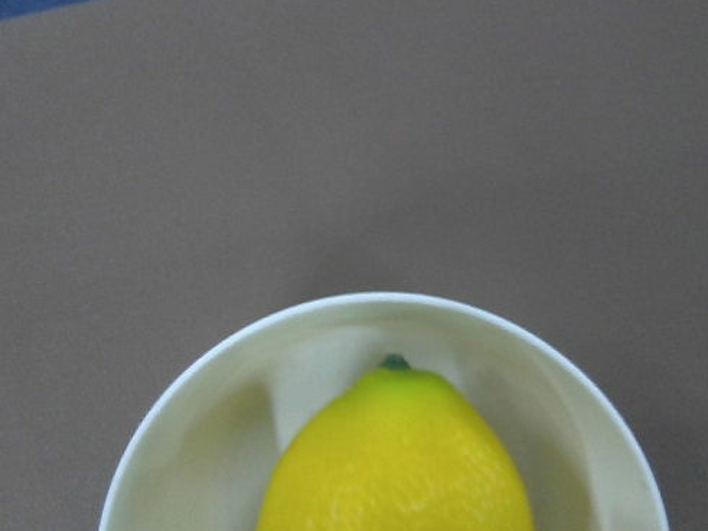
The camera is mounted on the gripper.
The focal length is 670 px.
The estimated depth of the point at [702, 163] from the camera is 18 centimeters.
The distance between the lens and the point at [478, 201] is 18 centimeters.
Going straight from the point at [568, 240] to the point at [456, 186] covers 3 centimeters.
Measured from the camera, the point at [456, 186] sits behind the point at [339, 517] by 5 centimeters.
